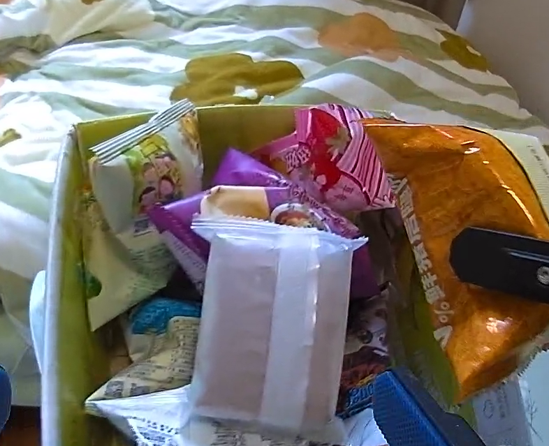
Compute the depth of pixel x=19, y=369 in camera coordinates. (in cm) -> roughly 53.4 centimeters
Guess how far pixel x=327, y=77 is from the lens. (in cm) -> roughly 81.6 centimeters
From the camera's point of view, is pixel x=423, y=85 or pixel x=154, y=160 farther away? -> pixel x=423, y=85
